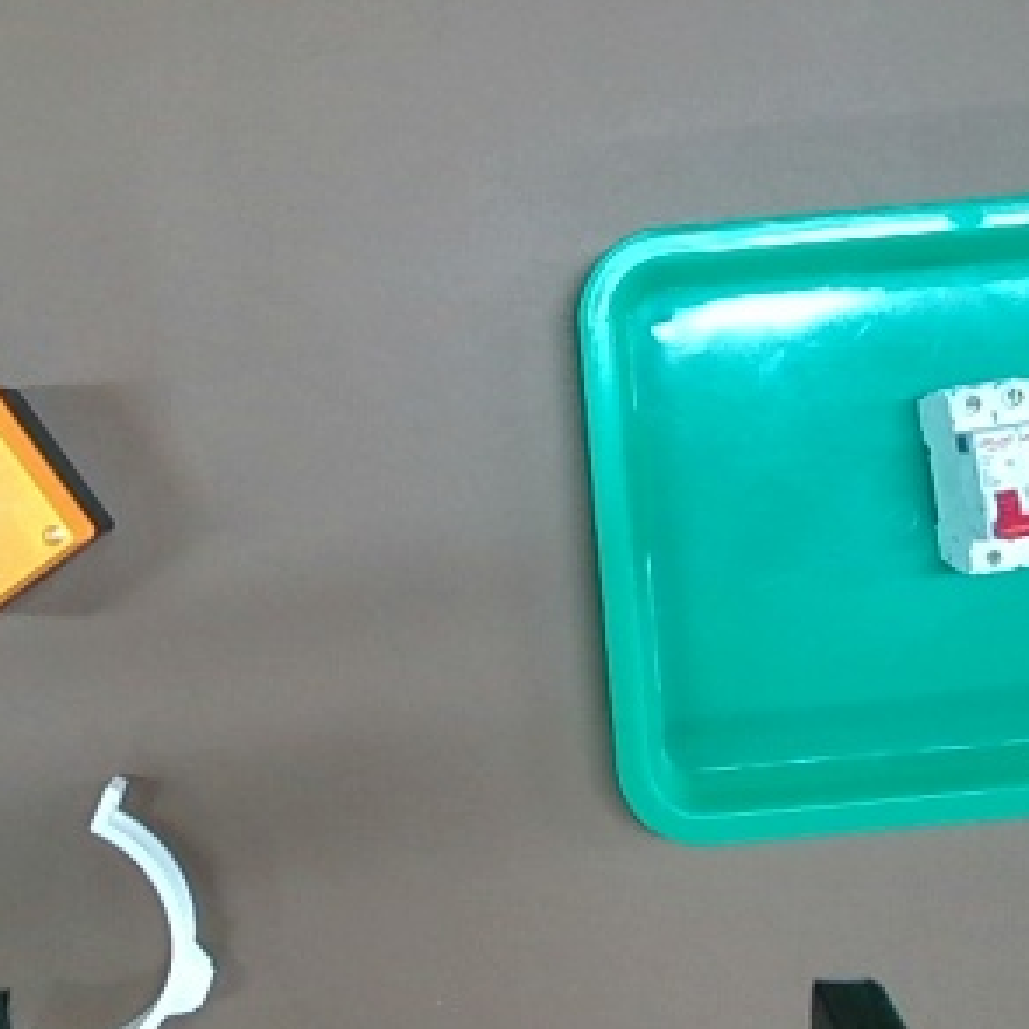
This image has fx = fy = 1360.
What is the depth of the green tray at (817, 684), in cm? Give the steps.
Actual size ≈ 26.0 cm
Edges: (963, 206), (1018, 812)
Size in the image = √((1018 − 963)² + (812 − 206)²) = 608 px
Distance from the camera = focal length × actual size ÷ size in the image = 1360 × 26.0 ÷ 608 = 58.2 cm
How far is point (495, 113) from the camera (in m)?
0.59
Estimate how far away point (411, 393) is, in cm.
59.6
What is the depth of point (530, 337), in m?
0.59
